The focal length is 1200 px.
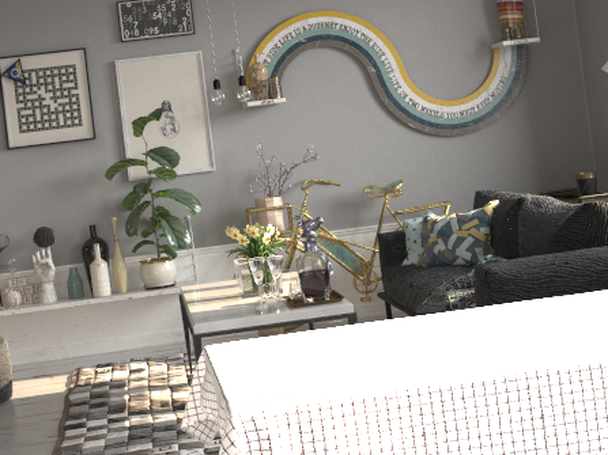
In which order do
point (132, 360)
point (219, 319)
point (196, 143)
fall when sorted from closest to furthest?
1. point (219, 319)
2. point (132, 360)
3. point (196, 143)

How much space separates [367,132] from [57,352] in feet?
8.23

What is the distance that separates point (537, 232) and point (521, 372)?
3.87 metres

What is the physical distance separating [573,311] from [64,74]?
17.7 ft

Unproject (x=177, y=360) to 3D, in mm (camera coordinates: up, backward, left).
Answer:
(-787, -7271, 756)

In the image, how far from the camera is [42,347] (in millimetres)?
7899

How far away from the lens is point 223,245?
26.3 ft

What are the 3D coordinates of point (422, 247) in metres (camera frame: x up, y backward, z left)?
(-0.12, -7.32, -0.71)

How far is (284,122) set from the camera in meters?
8.04

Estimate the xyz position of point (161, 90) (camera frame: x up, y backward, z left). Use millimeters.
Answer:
(905, -7880, 944)

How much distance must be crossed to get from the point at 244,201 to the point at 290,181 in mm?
338

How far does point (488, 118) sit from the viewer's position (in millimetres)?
8200

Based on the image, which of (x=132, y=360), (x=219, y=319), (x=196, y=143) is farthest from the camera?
(x=196, y=143)

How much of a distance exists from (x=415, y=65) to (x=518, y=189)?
1.10m

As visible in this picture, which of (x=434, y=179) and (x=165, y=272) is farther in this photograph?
(x=434, y=179)

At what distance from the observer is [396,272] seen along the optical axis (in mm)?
7311

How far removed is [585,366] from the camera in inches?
94.8

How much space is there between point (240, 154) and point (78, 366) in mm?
1721

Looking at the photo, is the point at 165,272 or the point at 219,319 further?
the point at 165,272

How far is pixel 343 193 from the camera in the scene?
26.7 ft

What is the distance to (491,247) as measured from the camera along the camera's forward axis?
699 cm

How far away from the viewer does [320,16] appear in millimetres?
7985
